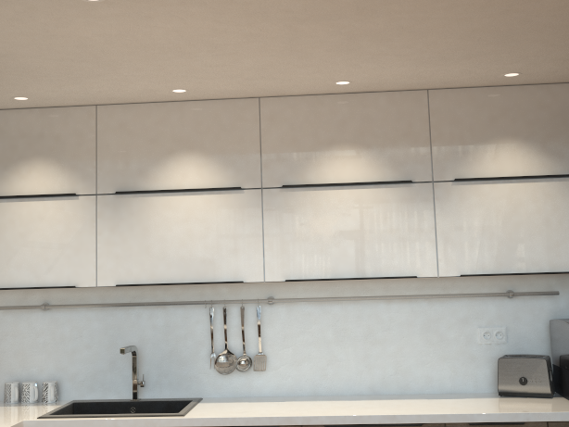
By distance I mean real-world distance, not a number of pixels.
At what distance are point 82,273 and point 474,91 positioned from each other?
2198 millimetres

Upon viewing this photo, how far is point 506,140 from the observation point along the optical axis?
411 centimetres

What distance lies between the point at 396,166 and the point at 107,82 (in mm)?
1475

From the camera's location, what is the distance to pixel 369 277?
4.11 metres

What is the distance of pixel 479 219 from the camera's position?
13.4ft

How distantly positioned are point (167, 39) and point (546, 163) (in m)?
2.05

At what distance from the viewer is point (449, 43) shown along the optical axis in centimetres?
329

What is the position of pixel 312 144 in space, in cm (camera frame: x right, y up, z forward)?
(14, 35, 417)

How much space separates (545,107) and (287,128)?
1294mm

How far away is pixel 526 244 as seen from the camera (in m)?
4.07

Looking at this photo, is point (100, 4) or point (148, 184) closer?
point (100, 4)

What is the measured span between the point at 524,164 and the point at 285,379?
65.6 inches

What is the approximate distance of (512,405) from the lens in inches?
155

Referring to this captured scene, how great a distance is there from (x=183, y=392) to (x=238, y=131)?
56.2 inches

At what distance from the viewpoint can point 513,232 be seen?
160 inches

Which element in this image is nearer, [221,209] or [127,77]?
[127,77]

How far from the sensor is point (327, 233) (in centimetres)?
414

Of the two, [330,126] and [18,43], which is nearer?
[18,43]

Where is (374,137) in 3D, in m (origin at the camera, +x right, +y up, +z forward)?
(0.46, 0.39, 4.15)

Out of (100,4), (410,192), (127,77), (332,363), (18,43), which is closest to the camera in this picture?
(100,4)

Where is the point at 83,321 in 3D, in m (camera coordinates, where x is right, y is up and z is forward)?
(-1.10, -0.59, 4.52)

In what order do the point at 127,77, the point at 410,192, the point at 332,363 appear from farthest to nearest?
1. the point at 332,363
2. the point at 410,192
3. the point at 127,77

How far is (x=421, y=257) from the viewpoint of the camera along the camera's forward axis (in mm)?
4099
